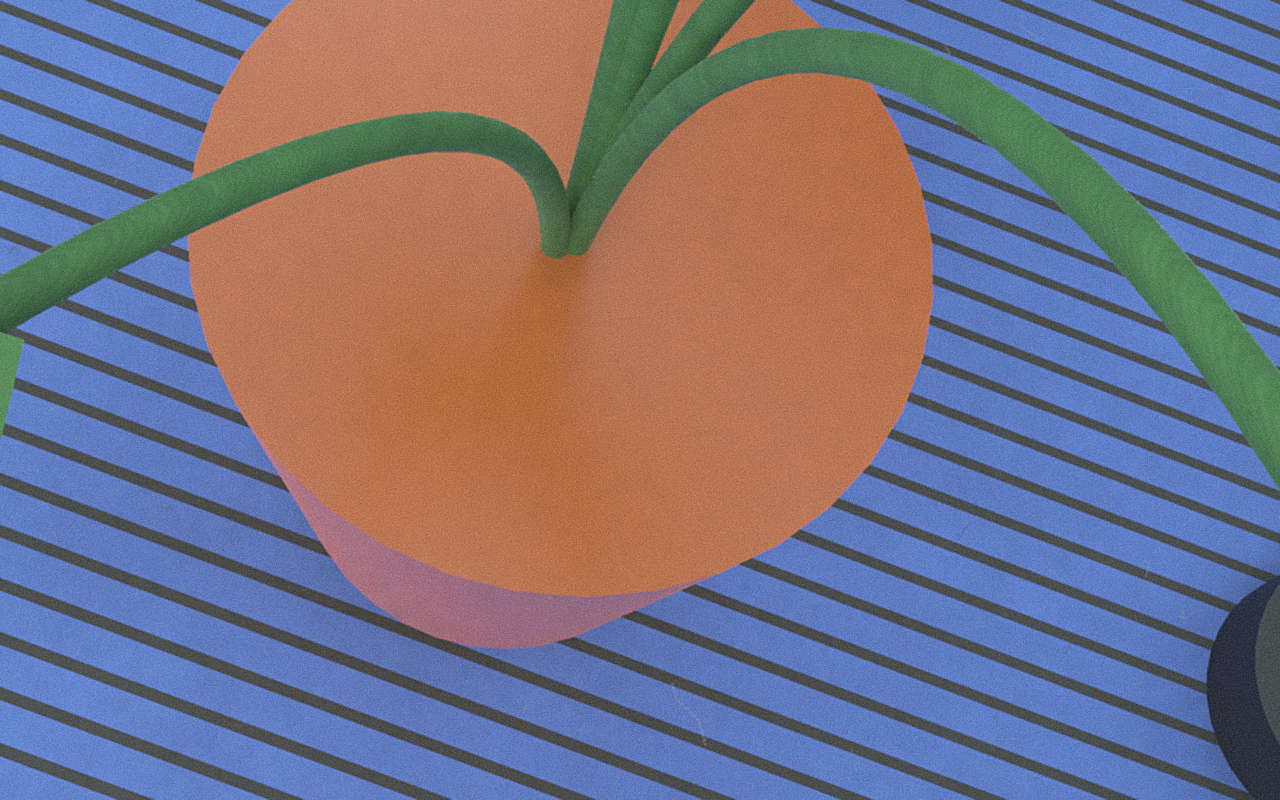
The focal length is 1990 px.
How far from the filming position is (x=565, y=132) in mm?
267

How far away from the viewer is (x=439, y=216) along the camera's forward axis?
25.9 cm

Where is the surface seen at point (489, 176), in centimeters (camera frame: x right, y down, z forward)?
(-2.0, -2.9, 26.2)

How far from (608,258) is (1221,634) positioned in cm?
15.2

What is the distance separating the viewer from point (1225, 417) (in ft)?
1.214

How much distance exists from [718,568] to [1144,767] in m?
0.129

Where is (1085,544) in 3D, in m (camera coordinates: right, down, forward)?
(0.080, 0.026, 0.356)

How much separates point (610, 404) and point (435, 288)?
2.7 cm

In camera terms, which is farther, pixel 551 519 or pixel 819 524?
pixel 819 524

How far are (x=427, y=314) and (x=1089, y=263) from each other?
0.167m

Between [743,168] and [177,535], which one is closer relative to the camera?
[743,168]

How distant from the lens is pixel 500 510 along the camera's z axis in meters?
0.247

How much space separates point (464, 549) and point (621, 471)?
2.2cm

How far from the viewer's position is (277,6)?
1.203ft

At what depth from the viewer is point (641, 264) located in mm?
262

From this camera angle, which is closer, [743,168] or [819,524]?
[743,168]

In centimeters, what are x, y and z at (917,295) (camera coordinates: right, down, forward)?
(3.7, -1.4, 26.7)

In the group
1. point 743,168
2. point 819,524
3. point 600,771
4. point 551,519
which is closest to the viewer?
point 551,519

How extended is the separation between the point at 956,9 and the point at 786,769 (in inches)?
6.12

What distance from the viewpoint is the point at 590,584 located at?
0.245 metres

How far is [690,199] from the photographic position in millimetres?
266

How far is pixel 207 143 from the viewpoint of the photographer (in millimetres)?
257

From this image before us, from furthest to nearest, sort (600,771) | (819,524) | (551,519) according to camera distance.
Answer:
(819,524) > (600,771) > (551,519)
